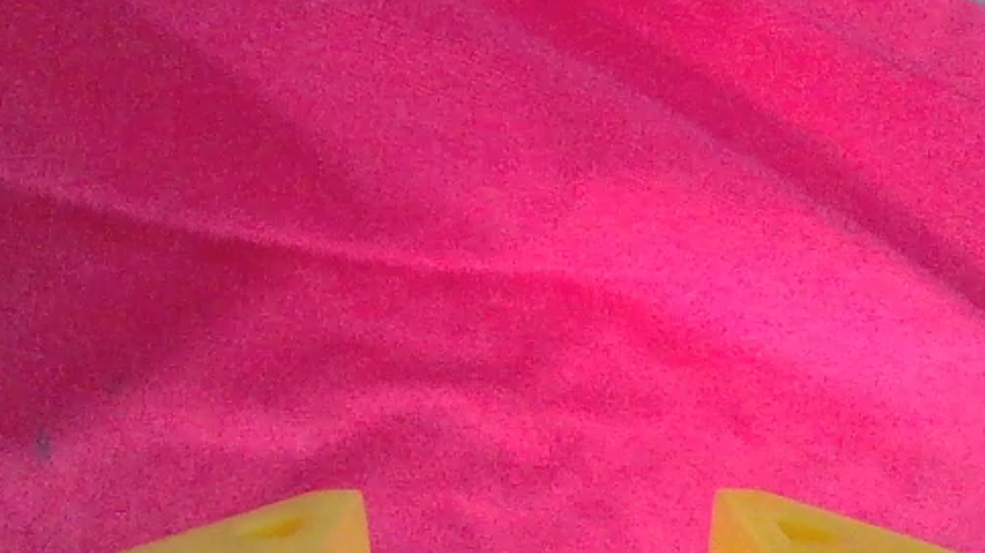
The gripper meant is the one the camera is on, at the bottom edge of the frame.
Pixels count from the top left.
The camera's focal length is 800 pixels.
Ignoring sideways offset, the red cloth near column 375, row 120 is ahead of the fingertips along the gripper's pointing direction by 0.06 m.
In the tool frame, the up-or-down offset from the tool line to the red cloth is 0.03 m up.
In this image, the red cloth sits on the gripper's left.
